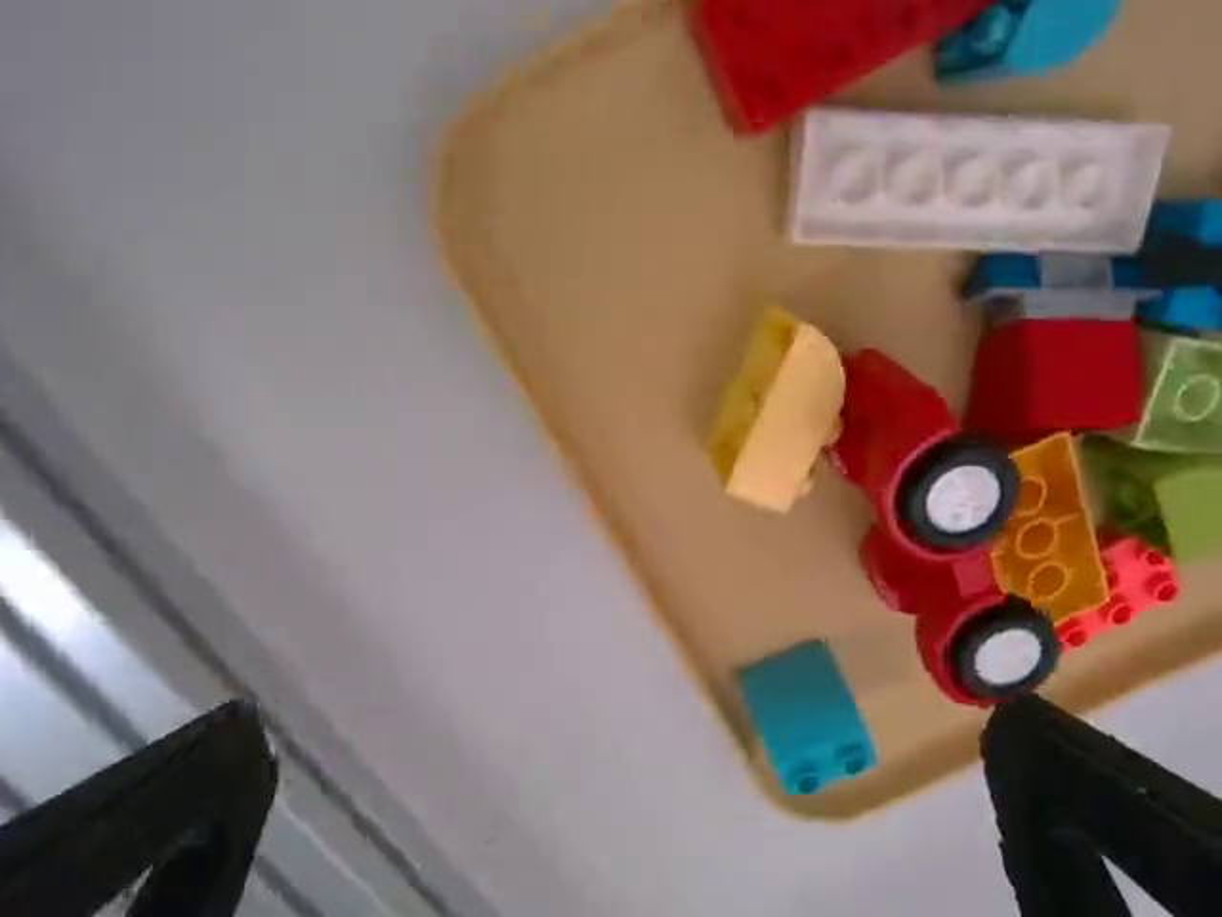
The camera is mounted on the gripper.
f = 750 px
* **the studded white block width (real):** 1.3 in
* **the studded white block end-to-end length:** 4.0 in
